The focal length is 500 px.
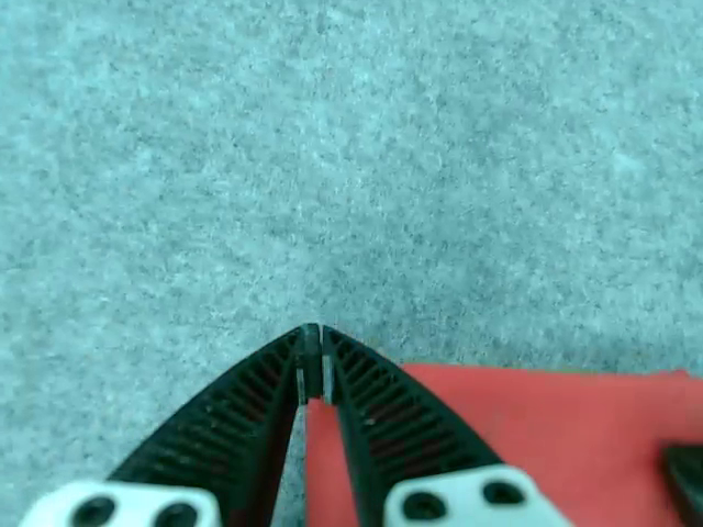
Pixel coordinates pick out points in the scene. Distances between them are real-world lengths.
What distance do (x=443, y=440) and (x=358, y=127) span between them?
0.398 ft

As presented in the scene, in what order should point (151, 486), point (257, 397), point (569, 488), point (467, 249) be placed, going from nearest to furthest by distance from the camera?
point (151, 486)
point (257, 397)
point (569, 488)
point (467, 249)

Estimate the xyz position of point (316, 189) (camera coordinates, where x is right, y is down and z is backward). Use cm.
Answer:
(-0.8, -2.4, -17.4)

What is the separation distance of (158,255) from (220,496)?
96 millimetres

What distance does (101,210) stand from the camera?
15.4cm

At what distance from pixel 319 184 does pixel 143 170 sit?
57mm

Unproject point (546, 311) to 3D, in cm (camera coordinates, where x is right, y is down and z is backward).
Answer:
(8.2, 2.1, -19.8)

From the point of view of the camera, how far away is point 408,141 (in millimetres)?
186

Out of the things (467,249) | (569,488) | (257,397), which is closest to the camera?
(257,397)

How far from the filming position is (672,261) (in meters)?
0.22

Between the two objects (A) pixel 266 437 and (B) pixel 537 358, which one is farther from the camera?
(B) pixel 537 358

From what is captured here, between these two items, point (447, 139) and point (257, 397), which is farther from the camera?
point (447, 139)

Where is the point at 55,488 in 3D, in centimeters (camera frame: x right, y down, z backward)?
(-8.3, 6.7, -14.6)

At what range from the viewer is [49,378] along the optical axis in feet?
0.48

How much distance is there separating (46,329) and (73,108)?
67 mm

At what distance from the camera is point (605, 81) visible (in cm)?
21.7

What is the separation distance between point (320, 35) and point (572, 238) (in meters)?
0.13

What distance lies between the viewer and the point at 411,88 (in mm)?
188

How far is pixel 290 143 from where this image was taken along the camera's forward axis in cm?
17.2

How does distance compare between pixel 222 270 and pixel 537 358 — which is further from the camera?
pixel 537 358

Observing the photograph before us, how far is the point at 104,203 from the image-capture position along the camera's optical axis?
15.4 centimetres

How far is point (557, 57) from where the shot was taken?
210 mm

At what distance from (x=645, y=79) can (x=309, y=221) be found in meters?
0.17
